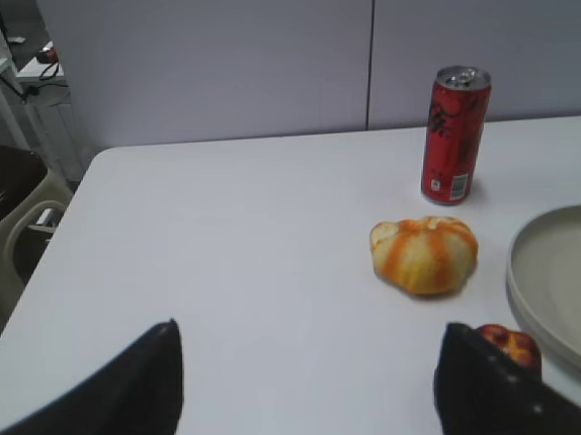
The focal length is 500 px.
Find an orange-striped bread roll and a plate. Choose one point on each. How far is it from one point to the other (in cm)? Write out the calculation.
Orange-striped bread roll: at (426, 255), depth: about 44.4 cm
Plate: at (564, 265), depth: about 47.7 cm
Offset in the image plane: about 13.9 cm
Depth offset = 47.7 - 44.4 = 3.3 cm
Distance = sqrt(offset in the image plane^2 + depth offset^2) = sqrt(13.9^2 + 3.3^2) = 14.3 cm
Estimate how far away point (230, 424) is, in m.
0.38
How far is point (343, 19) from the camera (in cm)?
60.9
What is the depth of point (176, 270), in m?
0.51
